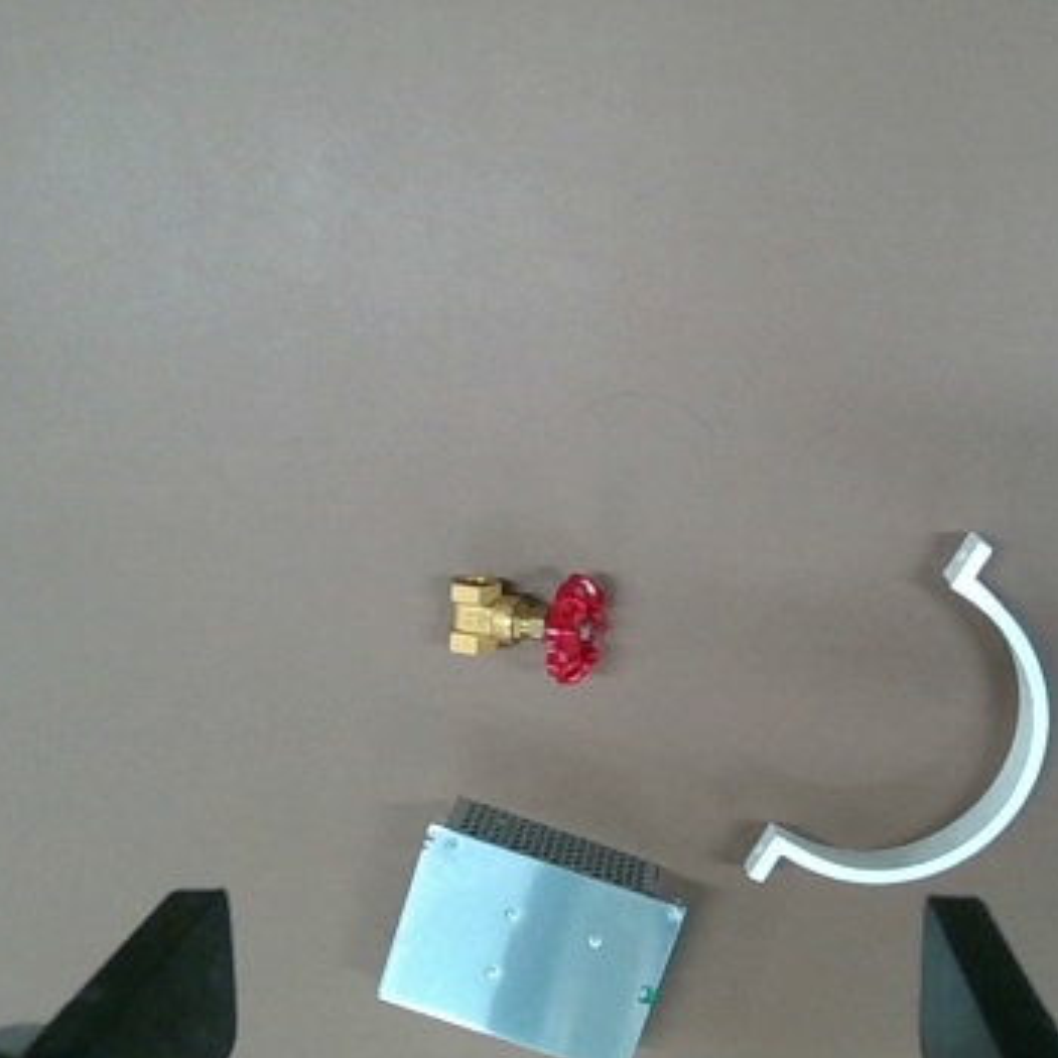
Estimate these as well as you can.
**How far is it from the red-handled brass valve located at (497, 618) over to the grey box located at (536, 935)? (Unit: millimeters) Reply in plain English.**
The actual distance between the red-handled brass valve located at (497, 618) and the grey box located at (536, 935) is close to 156 mm.

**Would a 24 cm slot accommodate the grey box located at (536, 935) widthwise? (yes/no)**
yes

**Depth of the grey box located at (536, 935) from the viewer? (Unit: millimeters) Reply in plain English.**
The camera is separated from the grey box located at (536, 935) by 565 mm.

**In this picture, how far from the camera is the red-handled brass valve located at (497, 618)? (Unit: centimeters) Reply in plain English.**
Looking through the camera, the red-handled brass valve located at (497, 618) is about 55.4 cm away.

